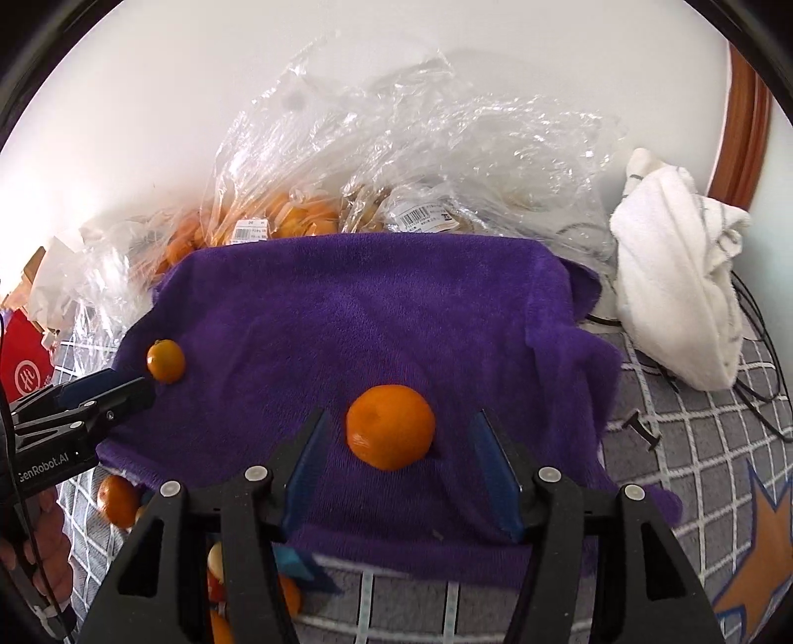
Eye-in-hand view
Horizontal move in the image needed to bring the larger orange at x=389, y=423 to the smaller orange at x=163, y=358: left.
In terms of distance from the viewer, the larger orange at x=389, y=423 is, compared with the purple towel at x=282, y=327, closer.
The side of the image the purple towel at x=282, y=327 must move toward to reach the smaller orange at x=163, y=358 is the left.
